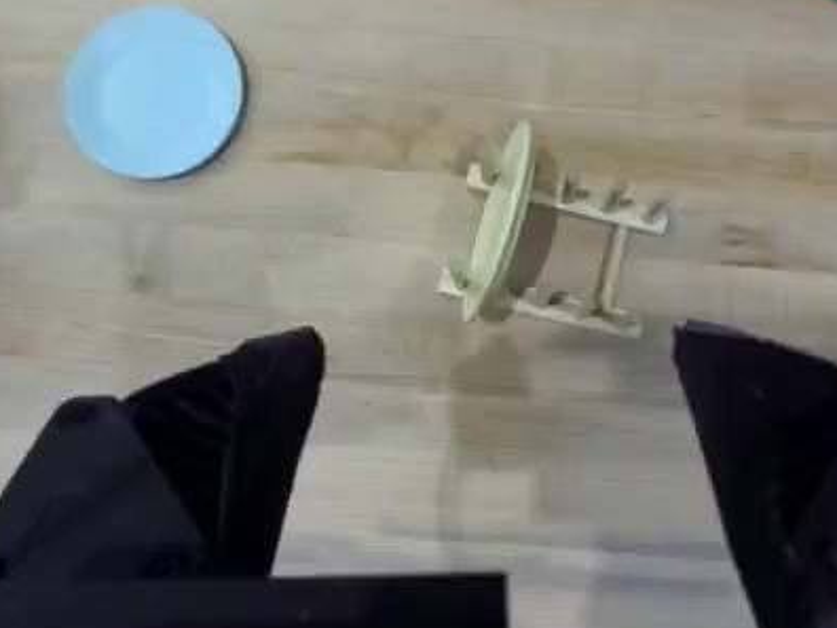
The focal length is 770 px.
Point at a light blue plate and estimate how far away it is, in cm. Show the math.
Pixel: (153, 77)
Endpoints: (66, 94), (244, 94)
Span in the image = 244 − 66 = 178 px
Real span ≈ 11.5 cm
Depth = focal length × real span / span in the image = 770 × 11.5 / 178 = 49.7 cm
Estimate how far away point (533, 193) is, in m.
0.480
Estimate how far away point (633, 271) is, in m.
0.485
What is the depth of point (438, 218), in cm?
49.1
